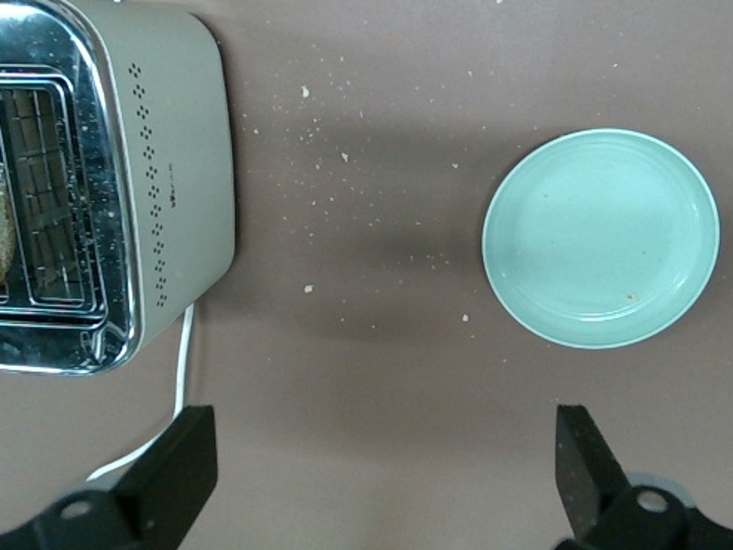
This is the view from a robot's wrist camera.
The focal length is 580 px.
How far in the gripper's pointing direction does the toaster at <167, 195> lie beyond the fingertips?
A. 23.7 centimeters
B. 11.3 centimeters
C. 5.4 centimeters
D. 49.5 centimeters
A

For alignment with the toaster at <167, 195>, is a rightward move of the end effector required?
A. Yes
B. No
B

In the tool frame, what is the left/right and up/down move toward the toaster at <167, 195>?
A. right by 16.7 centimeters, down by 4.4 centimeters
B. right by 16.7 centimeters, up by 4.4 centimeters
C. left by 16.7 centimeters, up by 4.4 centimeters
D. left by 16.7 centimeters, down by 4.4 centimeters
C

